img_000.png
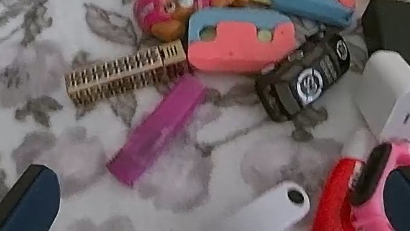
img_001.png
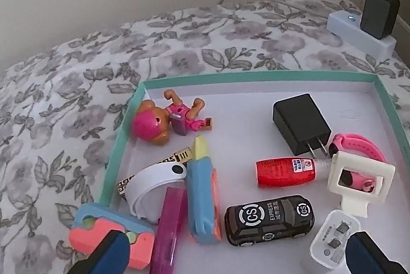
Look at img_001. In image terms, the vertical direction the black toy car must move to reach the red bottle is up.
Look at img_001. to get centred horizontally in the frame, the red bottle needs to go left.
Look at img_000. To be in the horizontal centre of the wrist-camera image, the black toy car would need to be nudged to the left.
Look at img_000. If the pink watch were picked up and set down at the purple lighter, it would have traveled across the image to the left.
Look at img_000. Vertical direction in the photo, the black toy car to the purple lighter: down.
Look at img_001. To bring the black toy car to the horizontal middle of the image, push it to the left.
